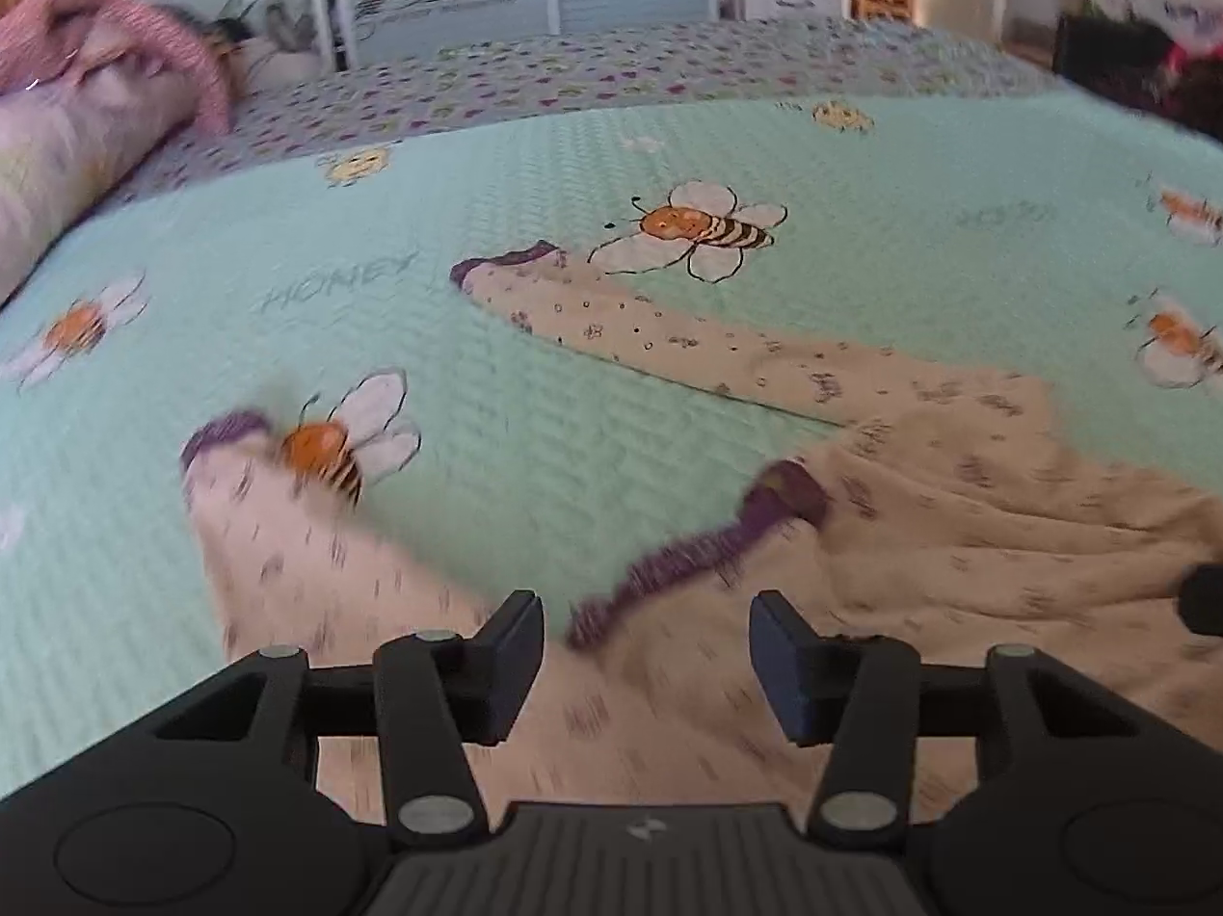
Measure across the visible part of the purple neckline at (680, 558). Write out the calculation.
Actual size ≈ 10.9 cm
Opposite edges: (570, 619), (818, 483)
Size in the image = √((818 − 570)² + (619 − 483)²) = 283 px
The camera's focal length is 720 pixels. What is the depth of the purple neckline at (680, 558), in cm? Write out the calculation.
Distance = focal length × actual size ÷ size in the image = 720 × 10.9 ÷ 283 = 27.7 cm
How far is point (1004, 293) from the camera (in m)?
0.45
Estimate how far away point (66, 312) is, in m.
0.53
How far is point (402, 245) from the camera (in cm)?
55.4
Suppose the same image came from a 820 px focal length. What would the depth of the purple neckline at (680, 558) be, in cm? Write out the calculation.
Distance = focal length × actual size ÷ size in the image = 820 × 10.9 ÷ 283 = 31.6 cm
